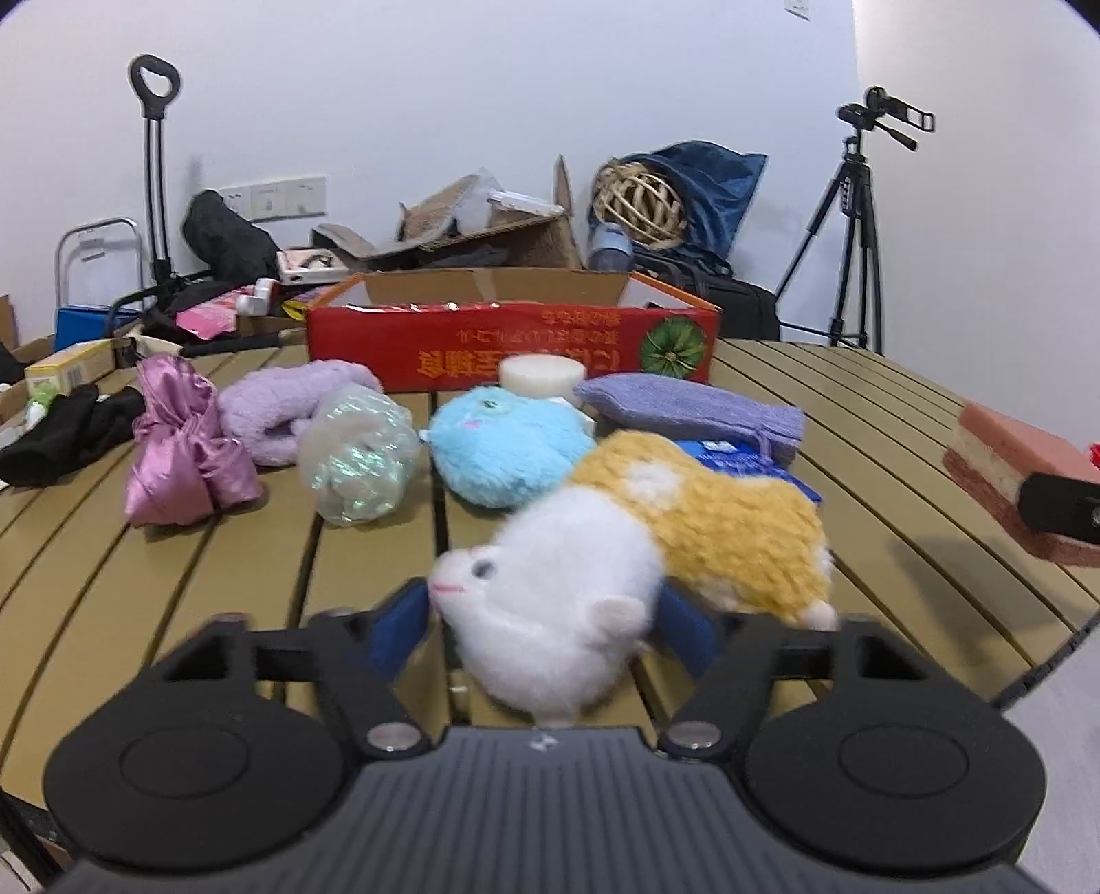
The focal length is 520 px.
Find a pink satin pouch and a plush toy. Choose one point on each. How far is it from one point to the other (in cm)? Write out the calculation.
Pink satin pouch: at (189, 473), depth ≈ 19.9 cm
Plush toy: at (548, 609), depth ≈ 12.6 cm
Gap in the image plane ≈ 17.1 cm
Depth gap = 19.9 − 12.6 = 7.3 cm
Straight-line distance = √(gap in the image plane² + depth gap²) = √(17.1² + 7.3²) = 18.6 cm
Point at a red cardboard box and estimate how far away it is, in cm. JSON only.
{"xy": [430, 330], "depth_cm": 36.7}
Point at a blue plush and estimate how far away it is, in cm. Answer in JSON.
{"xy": [502, 448], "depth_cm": 23.6}
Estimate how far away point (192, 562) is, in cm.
19.4
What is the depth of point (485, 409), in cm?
26.2
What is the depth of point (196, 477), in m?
0.202
